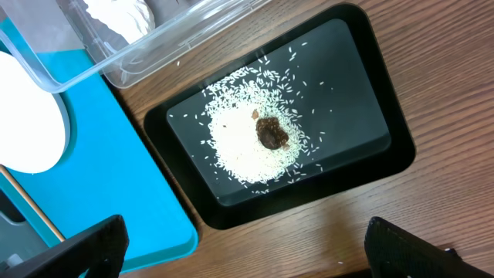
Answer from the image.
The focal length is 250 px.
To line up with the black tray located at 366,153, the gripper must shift right.
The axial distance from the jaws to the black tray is 202 millimetres.
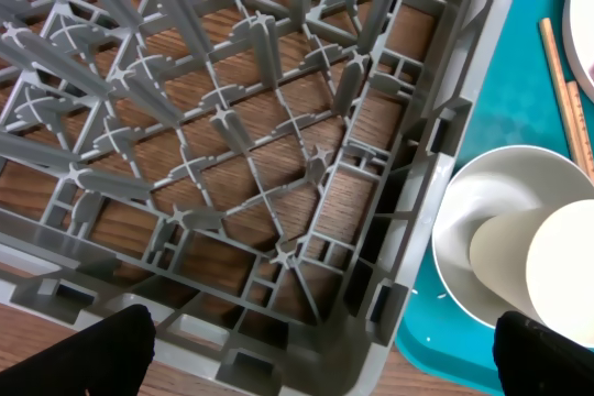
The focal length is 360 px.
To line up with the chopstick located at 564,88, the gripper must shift right.
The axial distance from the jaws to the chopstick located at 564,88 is 213 millimetres.
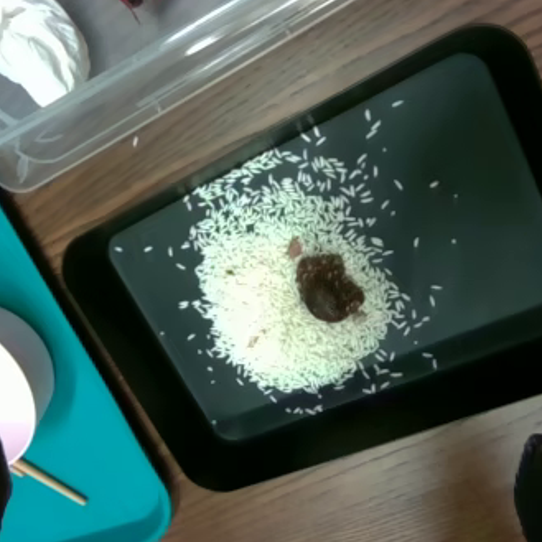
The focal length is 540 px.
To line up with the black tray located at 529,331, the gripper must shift right.
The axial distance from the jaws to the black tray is 196 millimetres.
